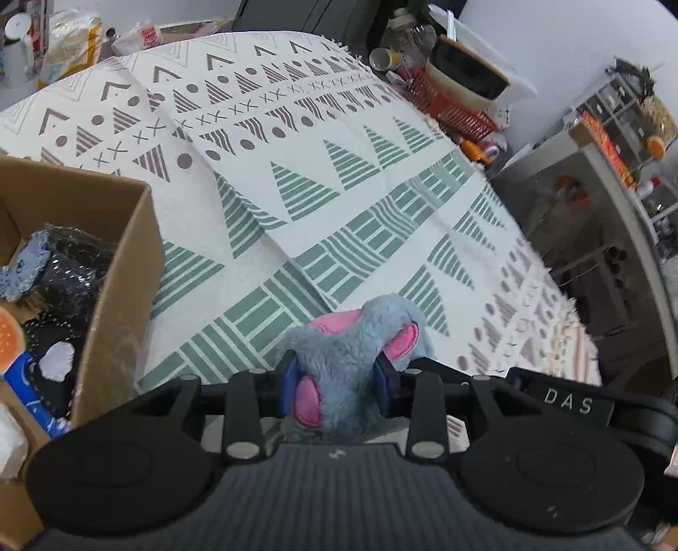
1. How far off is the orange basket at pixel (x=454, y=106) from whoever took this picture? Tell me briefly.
470 mm from the camera.
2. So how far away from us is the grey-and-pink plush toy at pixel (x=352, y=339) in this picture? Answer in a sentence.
The camera is 134 mm from the grey-and-pink plush toy at pixel (x=352, y=339).
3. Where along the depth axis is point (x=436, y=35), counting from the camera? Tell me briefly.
About 508 mm from the camera.
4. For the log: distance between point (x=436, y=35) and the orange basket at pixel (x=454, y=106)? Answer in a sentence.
The distance is about 232 mm.
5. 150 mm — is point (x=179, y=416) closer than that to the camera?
Yes.
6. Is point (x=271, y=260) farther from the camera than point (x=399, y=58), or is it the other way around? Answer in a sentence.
Point (x=399, y=58) is further.
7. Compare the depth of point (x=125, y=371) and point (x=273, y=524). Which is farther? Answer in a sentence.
It would be point (x=125, y=371).
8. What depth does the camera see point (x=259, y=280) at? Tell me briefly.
Somewhere near 242 mm.
